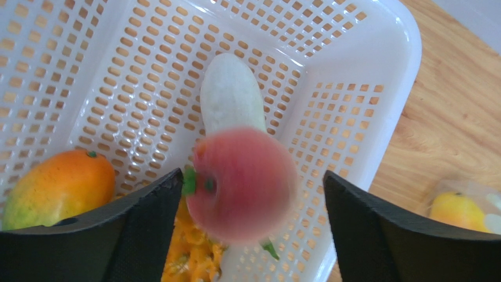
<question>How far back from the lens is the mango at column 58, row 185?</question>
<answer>About 7.2 in.</answer>
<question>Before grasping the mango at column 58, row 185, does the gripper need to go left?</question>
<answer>Yes.</answer>
